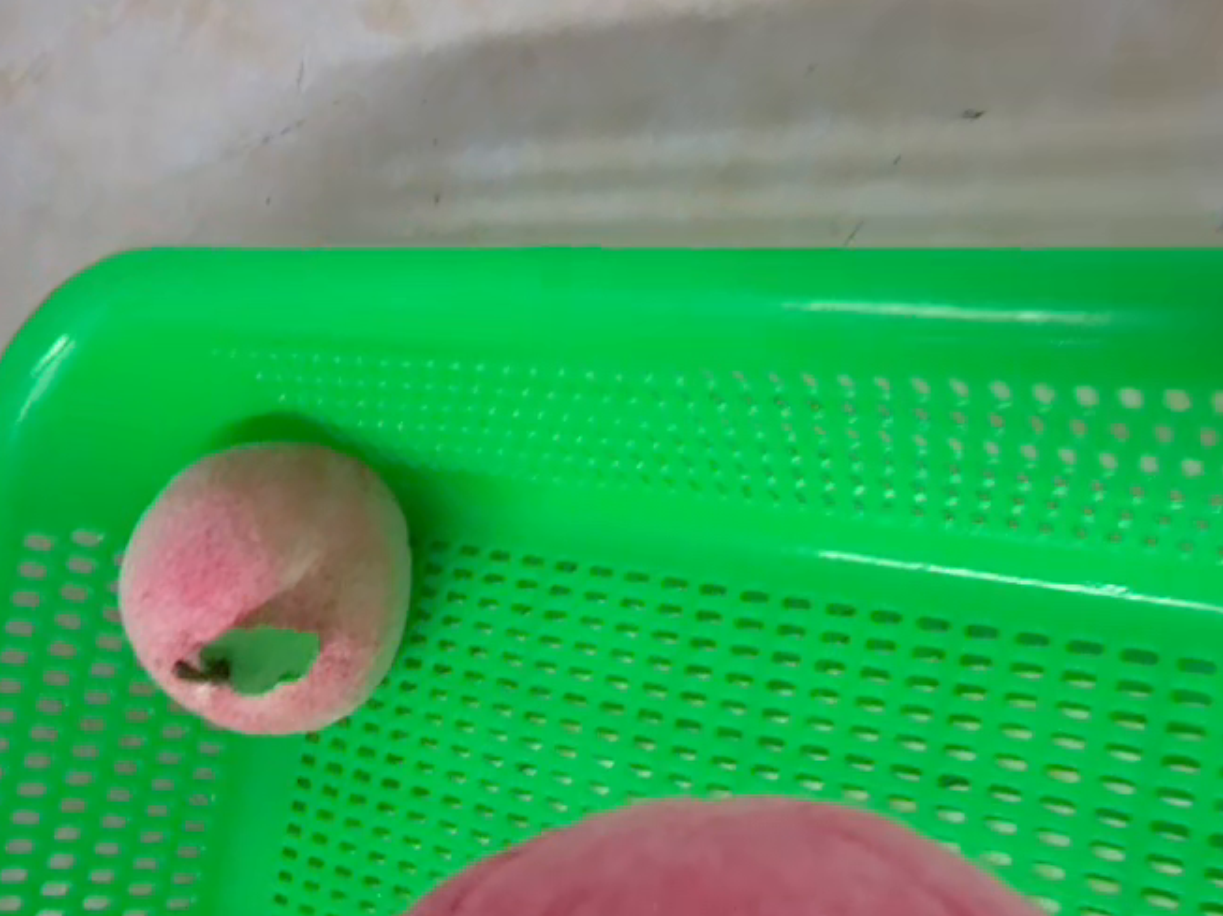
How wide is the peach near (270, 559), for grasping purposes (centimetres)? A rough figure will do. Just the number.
7
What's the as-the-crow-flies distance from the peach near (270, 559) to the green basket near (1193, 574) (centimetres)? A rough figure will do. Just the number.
22
